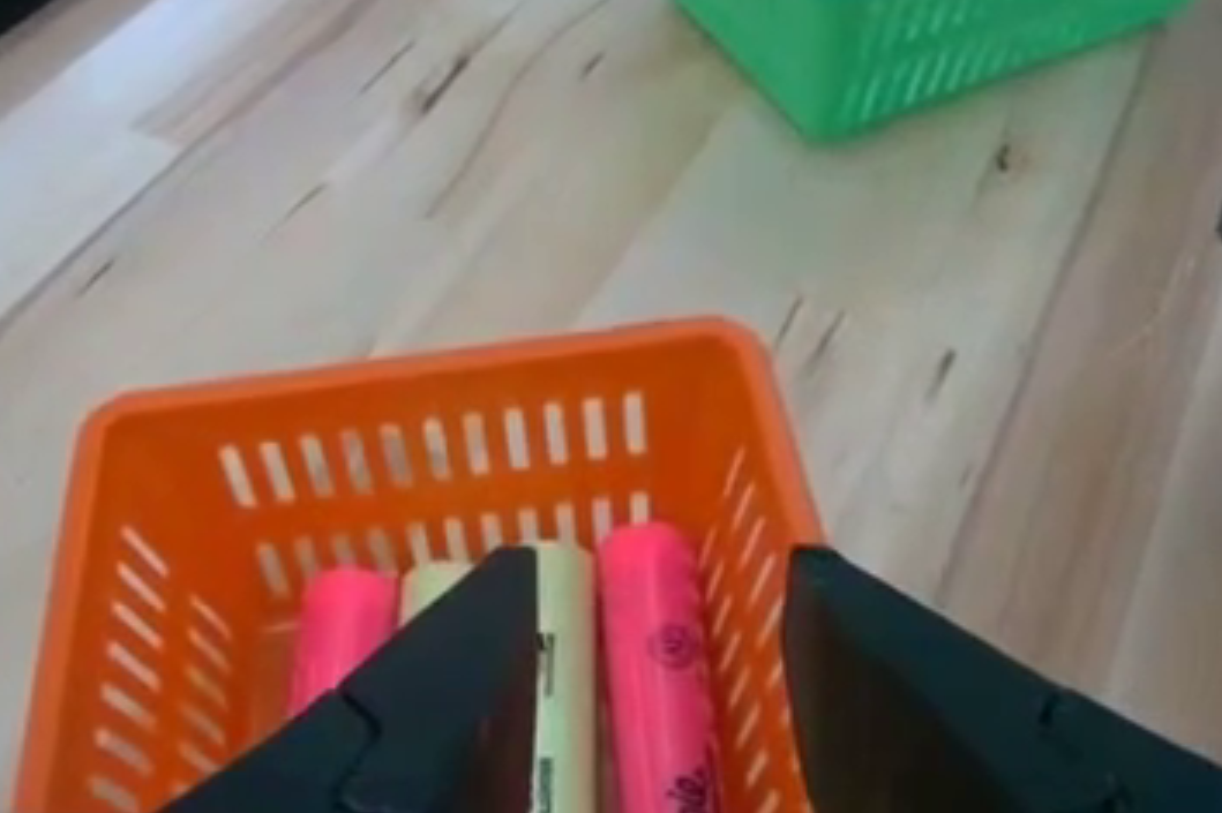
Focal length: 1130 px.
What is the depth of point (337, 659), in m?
0.20
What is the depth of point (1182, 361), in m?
0.25
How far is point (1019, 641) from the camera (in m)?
0.21
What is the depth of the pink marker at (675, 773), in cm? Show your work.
Real size ≈ 1.5 cm
Edge pixels: (620, 780), (713, 769)
Size in pixels = √((713 - 620)² + (780 - 769)²) = 94 px
Depth = focal length · real size / size in pixels = 1130 · 1.5 / 94 = 18.0 cm
